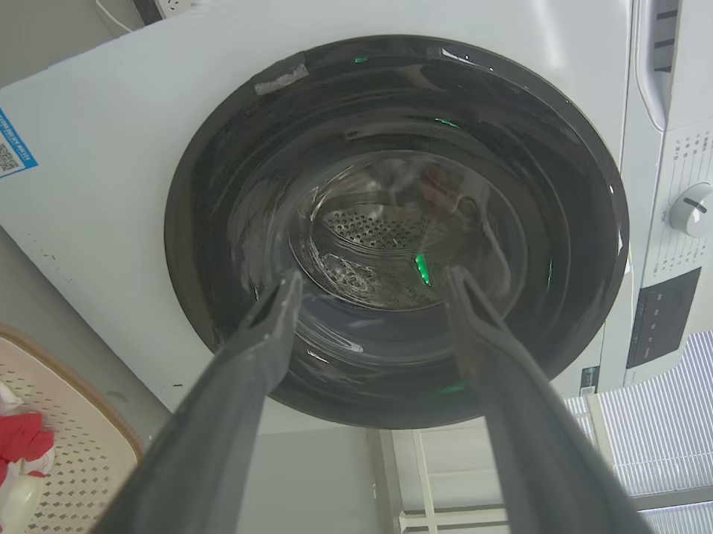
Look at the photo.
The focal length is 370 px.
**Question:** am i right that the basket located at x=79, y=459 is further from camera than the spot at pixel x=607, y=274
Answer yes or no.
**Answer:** Yes.

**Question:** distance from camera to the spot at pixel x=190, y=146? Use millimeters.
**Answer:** 335 millimeters.

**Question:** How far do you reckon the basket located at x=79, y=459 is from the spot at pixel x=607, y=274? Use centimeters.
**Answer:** 65.3 centimeters.

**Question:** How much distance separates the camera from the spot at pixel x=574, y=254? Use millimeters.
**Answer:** 369 millimeters.

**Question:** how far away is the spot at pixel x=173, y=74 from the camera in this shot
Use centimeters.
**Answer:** 33.2 centimeters.

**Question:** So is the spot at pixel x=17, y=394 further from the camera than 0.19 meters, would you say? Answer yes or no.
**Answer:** Yes.

